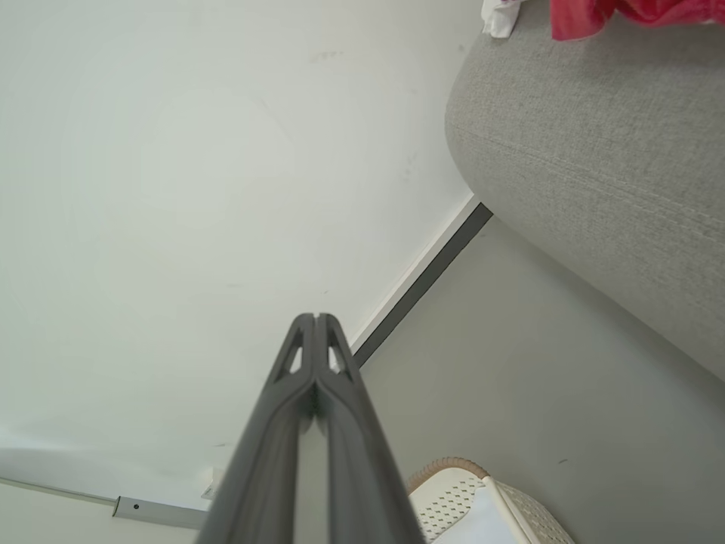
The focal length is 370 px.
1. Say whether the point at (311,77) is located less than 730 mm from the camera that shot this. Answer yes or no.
Yes.
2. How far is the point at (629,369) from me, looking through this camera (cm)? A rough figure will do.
It's roughly 47 cm from the lens.
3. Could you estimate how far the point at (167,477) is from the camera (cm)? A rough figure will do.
92 cm from the camera.
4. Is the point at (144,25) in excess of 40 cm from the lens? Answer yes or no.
Yes.
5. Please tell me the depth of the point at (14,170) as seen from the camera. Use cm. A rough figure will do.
The depth is 53 cm.
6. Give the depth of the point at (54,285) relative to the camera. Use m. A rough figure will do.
The point at (54,285) sits about 0.62 m away.
